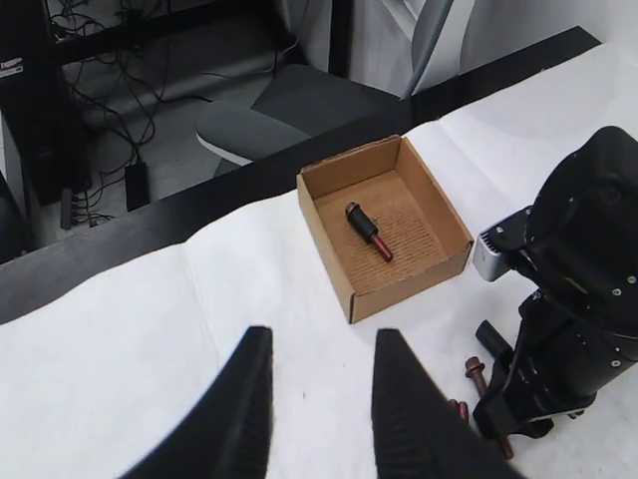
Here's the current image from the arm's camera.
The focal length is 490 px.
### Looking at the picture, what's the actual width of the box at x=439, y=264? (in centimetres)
14.8 cm.

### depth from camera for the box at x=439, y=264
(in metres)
0.486 m.

